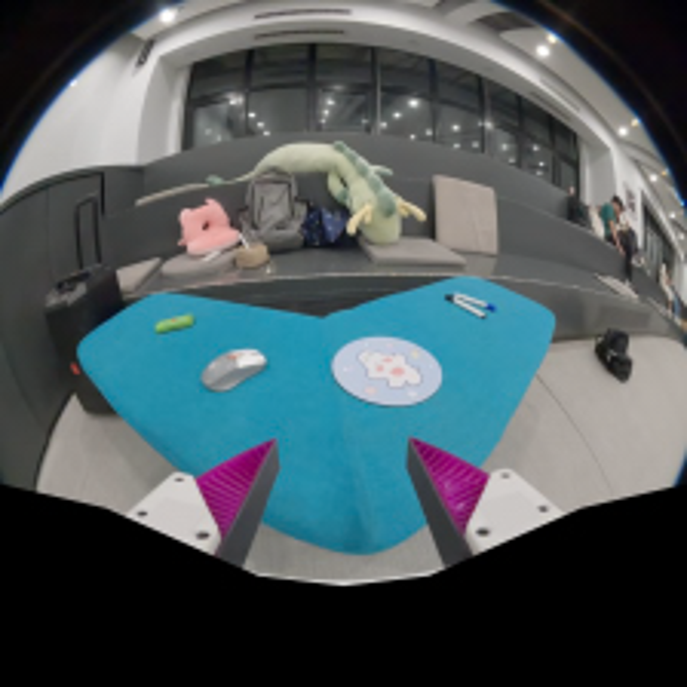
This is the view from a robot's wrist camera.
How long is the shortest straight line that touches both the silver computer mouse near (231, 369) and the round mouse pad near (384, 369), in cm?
12.0

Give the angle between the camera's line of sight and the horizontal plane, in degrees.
32

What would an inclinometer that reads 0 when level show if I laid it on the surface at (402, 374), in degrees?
2

